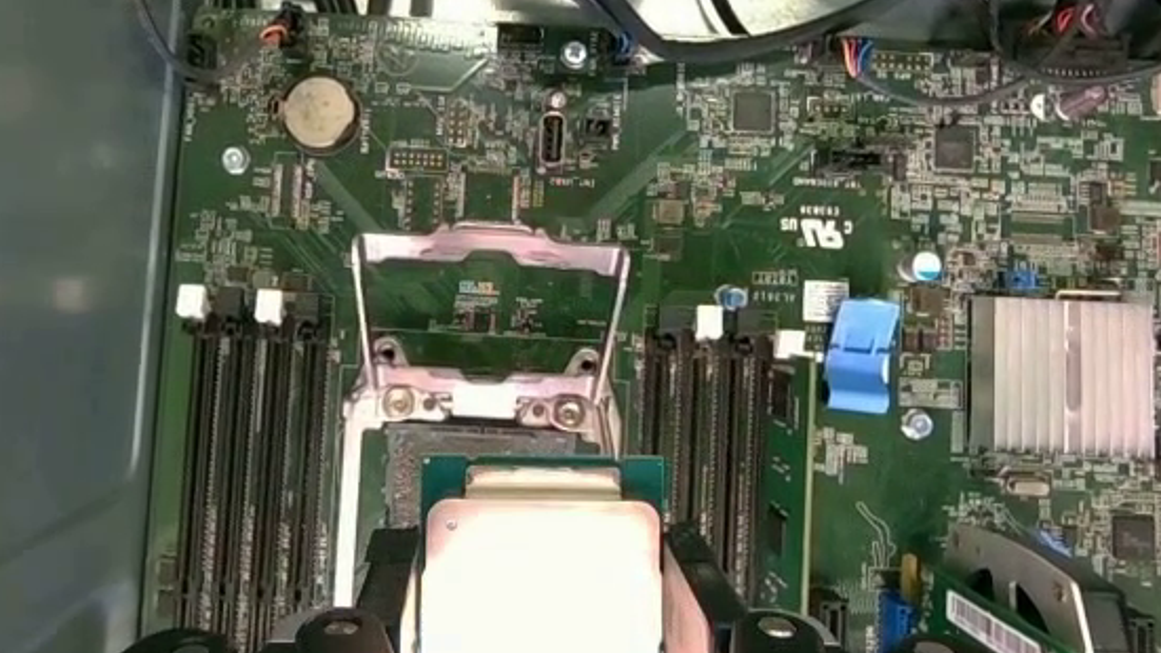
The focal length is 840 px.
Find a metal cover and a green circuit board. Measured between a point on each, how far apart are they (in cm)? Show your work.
Metal cover: at (1065, 369), depth ~ 22.2 cm
Green circuit board: at (786, 186), depth ~ 23.7 cm
Offset in the image plane ~ 8.6 cm
Depth offset = 23.7 - 22.2 = 1.5 cm
Distance = sqrt(offset in the image plane**2 + depth offset**2) = sqrt(8.6**2 + 1.5**2) = 8.7 cm
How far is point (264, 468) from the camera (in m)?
0.227
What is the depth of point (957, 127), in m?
0.238
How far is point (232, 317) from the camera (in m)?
0.220
